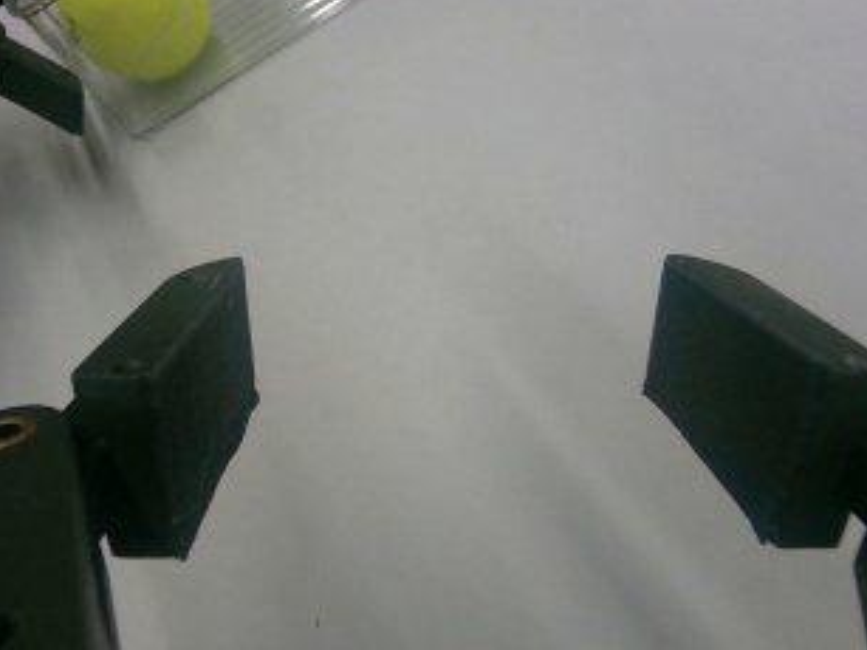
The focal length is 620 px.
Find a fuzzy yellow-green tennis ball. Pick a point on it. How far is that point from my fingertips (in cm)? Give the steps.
Where the fingertips would meet: at (457, 346), depth ≈ 11.2 cm
Fuzzy yellow-green tennis ball: at (134, 12), depth ≈ 26.8 cm
Ahead = object depth - fingertip depth = 26.8 - 11.2 = 15.6 cm
Right of the fingertips ≈ -12.9 cm
Down from the fingertips ≈ -13.7 cm
Straight-line distance = √(ahead² + right² + down²) = √(15.6² + (-12.9)² + (-13.7)²) = 24.4 cm
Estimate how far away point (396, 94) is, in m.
0.265
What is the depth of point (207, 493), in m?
0.084
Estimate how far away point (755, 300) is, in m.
0.085
